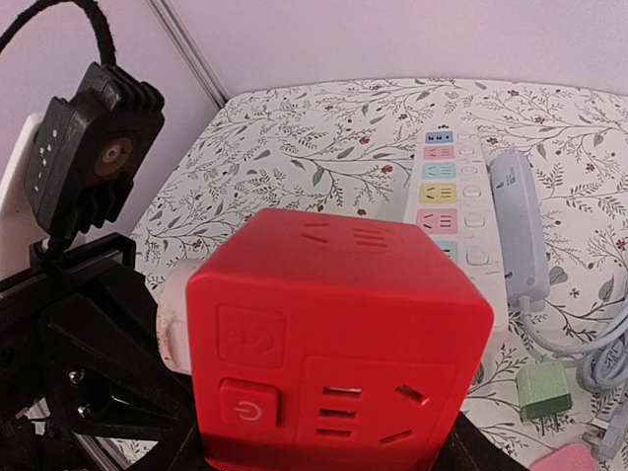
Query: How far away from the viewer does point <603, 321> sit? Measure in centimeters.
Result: Its depth is about 22.7 centimeters.
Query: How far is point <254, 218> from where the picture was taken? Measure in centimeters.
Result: Estimated at 9.4 centimeters.
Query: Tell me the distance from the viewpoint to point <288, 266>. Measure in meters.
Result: That's 0.063 meters.
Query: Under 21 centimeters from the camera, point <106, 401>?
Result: Yes.
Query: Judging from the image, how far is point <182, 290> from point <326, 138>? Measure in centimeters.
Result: Around 46.4 centimeters, point to point.
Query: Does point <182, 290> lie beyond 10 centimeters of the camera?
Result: No.
